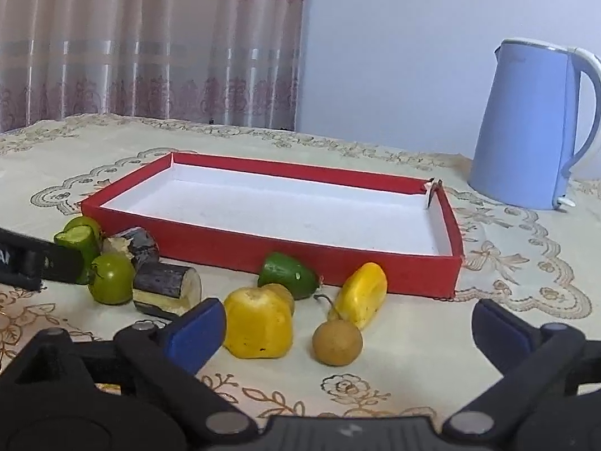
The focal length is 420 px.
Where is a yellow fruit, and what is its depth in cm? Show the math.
Pixel: (339, 337)
Opposite edges: (312, 343), (362, 343)
Apparent size = 362 - 312 = 50 px
True size ≈ 2.7 cm
Depth = focal length × true size / apparent size = 420 × 2.7 / 50 = 22.7 cm
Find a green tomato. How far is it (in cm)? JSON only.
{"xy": [112, 272], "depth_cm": 22.9}
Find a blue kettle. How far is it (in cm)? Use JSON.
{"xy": [525, 155], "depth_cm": 52.8}
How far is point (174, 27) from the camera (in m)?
1.069
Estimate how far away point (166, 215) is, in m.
0.379
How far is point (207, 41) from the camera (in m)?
1.187
